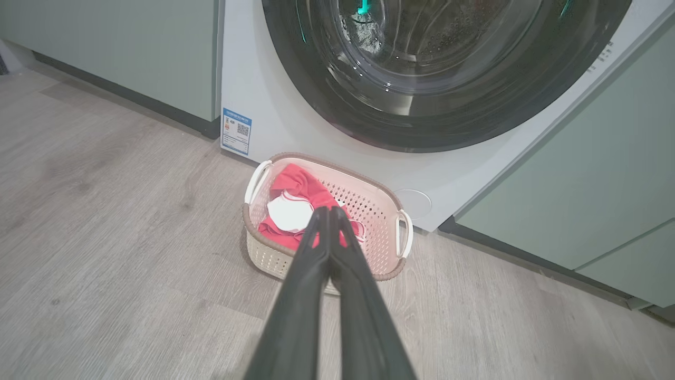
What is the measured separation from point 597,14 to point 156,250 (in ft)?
2.558

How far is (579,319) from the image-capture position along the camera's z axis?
748 millimetres

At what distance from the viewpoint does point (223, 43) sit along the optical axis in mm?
472

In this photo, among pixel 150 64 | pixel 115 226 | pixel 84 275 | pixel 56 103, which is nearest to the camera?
pixel 84 275

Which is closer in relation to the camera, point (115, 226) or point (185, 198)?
point (115, 226)

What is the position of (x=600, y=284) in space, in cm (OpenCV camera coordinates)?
(83.2, 26.7, 77.2)

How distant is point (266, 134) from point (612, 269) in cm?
103.4

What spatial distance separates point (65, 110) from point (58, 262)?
443 mm

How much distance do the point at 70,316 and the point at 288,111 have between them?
509 millimetres

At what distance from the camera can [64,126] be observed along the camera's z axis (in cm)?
58.7

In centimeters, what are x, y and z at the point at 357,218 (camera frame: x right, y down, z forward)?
(5.0, 4.5, 63.4)

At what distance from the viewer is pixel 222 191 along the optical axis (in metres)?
0.614

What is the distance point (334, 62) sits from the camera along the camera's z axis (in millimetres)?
444

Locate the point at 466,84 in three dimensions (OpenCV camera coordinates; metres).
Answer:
(0.216, -0.195, 0.427)

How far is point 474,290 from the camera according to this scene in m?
0.680

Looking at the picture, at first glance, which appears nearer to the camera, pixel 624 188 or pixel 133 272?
pixel 133 272

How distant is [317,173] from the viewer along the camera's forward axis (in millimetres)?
576

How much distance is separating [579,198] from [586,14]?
40.6 cm

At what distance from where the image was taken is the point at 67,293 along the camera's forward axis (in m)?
0.392

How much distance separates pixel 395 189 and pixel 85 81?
36.38 inches

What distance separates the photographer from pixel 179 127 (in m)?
0.701

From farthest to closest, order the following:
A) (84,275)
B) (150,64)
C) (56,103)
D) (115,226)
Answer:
(56,103) → (150,64) → (115,226) → (84,275)

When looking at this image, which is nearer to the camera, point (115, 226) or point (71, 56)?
point (115, 226)
